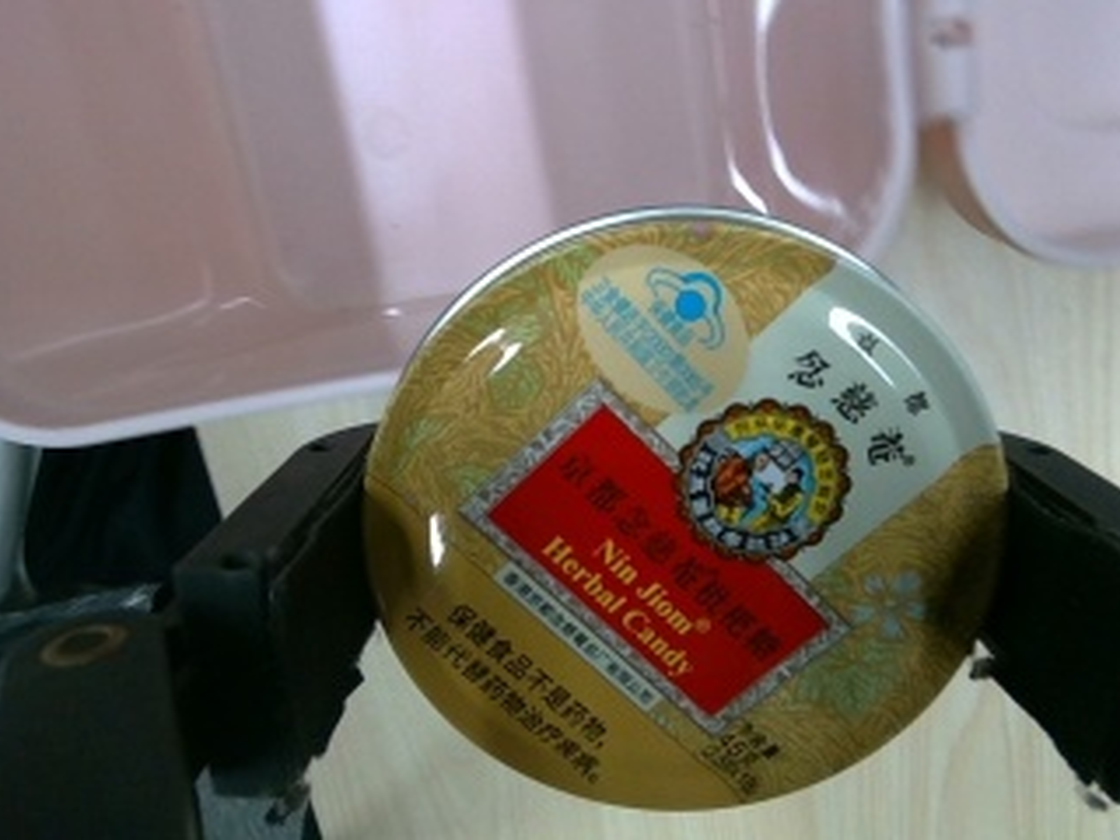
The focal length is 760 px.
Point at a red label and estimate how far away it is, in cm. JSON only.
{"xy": [705, 610], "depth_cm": 7.4}
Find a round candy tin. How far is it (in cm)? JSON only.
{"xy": [687, 467], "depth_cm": 7.0}
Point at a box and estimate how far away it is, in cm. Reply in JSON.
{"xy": [194, 190], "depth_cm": 23.0}
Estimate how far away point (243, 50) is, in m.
0.220
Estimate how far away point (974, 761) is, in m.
0.284
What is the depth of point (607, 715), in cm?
7.7
